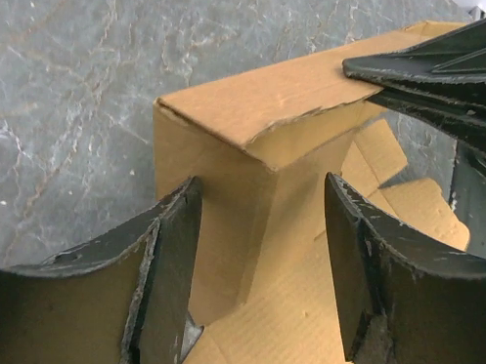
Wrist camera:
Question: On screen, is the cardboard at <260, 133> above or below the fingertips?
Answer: above

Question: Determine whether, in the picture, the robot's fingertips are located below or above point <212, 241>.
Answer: above

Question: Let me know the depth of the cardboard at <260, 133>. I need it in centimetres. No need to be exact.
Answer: 12 cm

